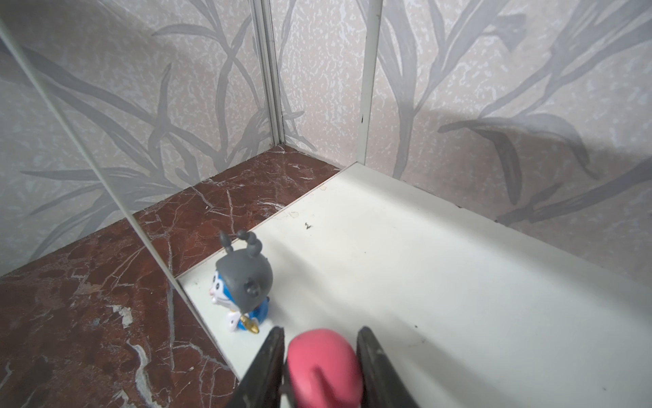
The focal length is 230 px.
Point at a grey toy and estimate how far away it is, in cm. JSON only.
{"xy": [243, 276], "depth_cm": 10.4}
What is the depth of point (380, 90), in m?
0.460
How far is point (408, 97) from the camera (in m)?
0.430
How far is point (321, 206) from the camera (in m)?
0.204
